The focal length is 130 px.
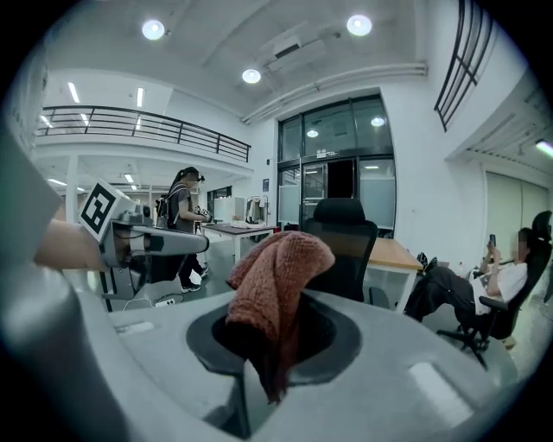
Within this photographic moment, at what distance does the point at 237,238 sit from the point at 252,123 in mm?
5247

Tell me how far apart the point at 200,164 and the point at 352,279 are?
13.709 ft

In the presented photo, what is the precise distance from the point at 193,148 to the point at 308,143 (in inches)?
132.66

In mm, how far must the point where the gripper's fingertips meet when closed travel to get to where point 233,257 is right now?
2854

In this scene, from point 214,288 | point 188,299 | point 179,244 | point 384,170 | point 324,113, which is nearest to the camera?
point 179,244

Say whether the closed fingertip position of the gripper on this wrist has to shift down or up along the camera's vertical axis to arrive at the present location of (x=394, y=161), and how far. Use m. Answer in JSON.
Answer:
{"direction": "up", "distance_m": 1.548}

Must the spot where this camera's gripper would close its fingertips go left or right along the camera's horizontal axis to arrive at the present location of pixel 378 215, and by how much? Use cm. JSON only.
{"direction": "right", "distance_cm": 242.8}

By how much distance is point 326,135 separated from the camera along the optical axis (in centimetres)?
331.7

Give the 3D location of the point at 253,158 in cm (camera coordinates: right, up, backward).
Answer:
(-91.5, 248.9, -459.3)

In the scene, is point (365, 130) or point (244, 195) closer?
point (365, 130)

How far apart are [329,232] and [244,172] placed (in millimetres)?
4331

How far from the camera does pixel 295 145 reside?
3936mm

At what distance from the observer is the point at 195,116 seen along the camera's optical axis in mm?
2927

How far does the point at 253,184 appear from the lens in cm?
465.3

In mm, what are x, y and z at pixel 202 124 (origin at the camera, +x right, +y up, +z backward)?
(-2329, 3091, -3155)

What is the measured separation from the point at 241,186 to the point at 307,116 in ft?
11.604

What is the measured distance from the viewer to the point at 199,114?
2.990 m

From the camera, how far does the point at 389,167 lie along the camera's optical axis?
8.012 ft

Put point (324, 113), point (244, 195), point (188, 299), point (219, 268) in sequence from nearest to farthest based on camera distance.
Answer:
point (188, 299)
point (219, 268)
point (324, 113)
point (244, 195)

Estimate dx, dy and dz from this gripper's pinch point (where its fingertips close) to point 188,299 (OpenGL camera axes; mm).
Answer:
(-1043, -830, -1142)

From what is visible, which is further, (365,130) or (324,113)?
(324,113)

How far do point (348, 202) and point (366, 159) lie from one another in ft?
9.907

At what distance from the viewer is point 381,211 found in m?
2.645

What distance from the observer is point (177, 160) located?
271.0 centimetres

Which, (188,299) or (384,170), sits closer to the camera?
(188,299)

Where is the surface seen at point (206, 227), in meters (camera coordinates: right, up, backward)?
(-1.213, -0.053, -2.055)

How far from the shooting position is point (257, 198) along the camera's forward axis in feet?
13.732
